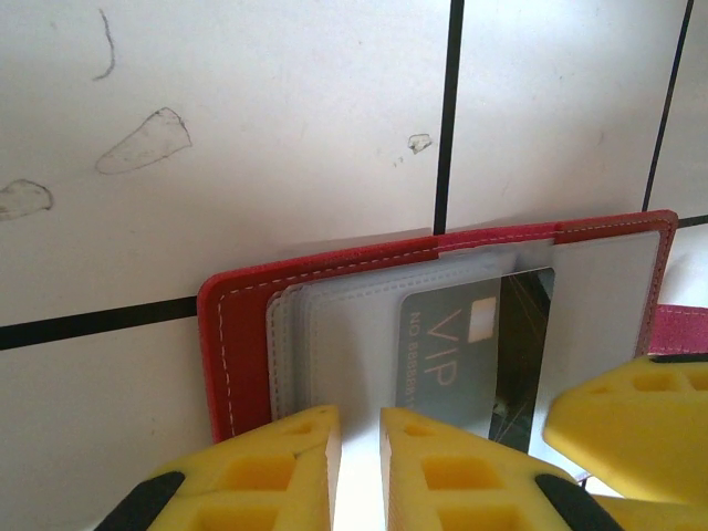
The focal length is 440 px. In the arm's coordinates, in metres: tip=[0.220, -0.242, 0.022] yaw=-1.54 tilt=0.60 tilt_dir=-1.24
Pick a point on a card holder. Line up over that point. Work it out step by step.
Card holder: pixel (238, 333)
Where the gripper would land: (350, 420)
Gap right in the picture ≈ -0.022 m
Gap up in the picture ≈ 0.025 m
Picture right, in the arm's axes = (cos(yaw), sin(yaw)) = (cos(-1.54), sin(-1.54)) = (0.031, -1.000)
Picture up, in the arm's axes = (-sin(yaw), cos(yaw)) = (1.000, 0.031)
Move = gap right · picture right + gap up · picture up = -0.022 · (0.031, -1.000) + 0.025 · (1.000, 0.031) = (0.024, 0.023) m
Target = tip + move = (0.220, -0.242) + (0.024, 0.023) = (0.244, -0.219) m
Length of the move = √(0.024² + 0.023²) = 0.033 m
Lined up to begin with (within 0.02 m)? 0.033 ≥ 0.02, so no
